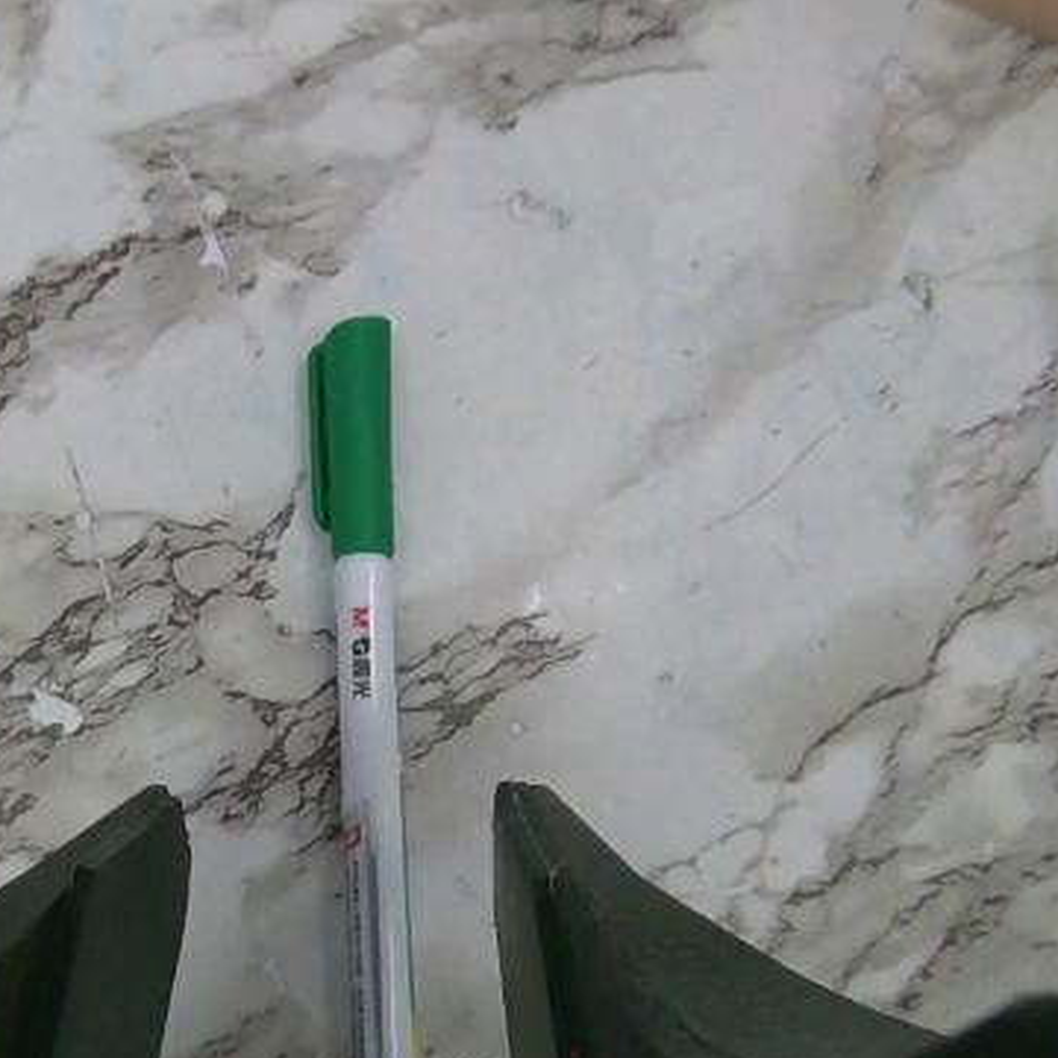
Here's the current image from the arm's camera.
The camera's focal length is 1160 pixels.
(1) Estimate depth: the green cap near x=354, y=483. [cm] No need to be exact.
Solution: 19 cm
